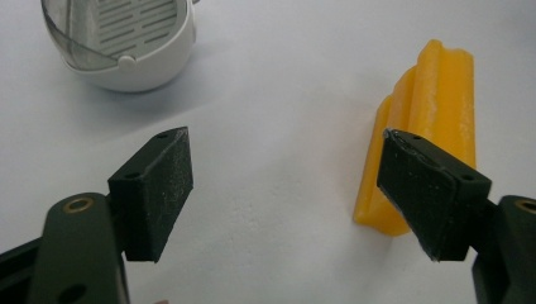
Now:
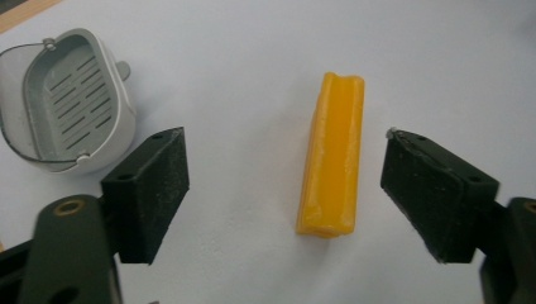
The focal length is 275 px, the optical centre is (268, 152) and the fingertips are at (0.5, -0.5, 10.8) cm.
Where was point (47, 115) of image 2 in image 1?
[87, 23]
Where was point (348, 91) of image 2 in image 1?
[456, 63]
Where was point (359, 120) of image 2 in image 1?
[470, 93]
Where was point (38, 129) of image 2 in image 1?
[75, 28]
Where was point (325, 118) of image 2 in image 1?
[434, 86]
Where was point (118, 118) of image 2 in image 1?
[182, 29]
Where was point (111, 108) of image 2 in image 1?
[174, 24]
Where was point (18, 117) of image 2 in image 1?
[59, 6]
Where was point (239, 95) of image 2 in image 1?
[301, 67]
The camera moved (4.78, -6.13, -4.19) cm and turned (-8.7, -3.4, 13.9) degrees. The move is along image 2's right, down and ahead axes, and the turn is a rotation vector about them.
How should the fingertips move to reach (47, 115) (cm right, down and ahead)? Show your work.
Same point in image 1: (87, 23)
Lens distortion: small
Without the rotation = (87, 23) rotated by (8.7, 3.4, -13.9) degrees = (66, 24)
Parallax in y = 24 - 115 = -91 px
Pixels from centre = 24 - 152 = -128 px
Depth = (focal length * move down - pixels from centre * move ahead) / parallax = (275 * (-6.13) - (-128) * (-4.19)) / (-91) = (-1685.75 - 536.32) / (-91) = -2222.07 / (-91) = 24.4 cm
Right of the camera: about -19.8 cm
Down from the camera: about -3.3 cm
From the fingertips = (right, down, depth) - fingertips = (-19.8, -3.3, 24.4) - (0.5, -0.5, 10.8) = (-20.3, -2.8, 13.6) cm
Between the fingers? no
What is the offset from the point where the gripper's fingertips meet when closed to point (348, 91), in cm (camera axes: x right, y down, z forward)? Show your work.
Same point in image 1: (456, 63)
Lens distortion: small
Without the rotation = (456, 63) rotated by (8.7, 3.4, -13.9) degrees = (461, -42)
Parallax in y = -42 - 91 = -133 px
Pixels from centre = -42 - 152 = -194 px
Depth = (focal length * move down - pixels from centre * move ahead) / parallax = (275 * (-6.13) - (-194) * (-4.19)) / (-133) = (-1685.75 - 812.86) / (-133) = -2498.61 / (-133) = 18.8 cm
Right of the camera = (x - centre x) * depth / focal length = (348 - 268) * 18.8 / 275 = 5.5 cm
Down from the camera = (y - centre y) * depth / focal length = (91 - 152) * 18.8 / 275 = -4.2 cm
From the fingertips = (right, down, depth) - fingertips = (5.5, -4.2, 18.8) - (0.5, -0.5, 10.8) = (5.0, -3.7, 8.0) cm
Between the fingers? no
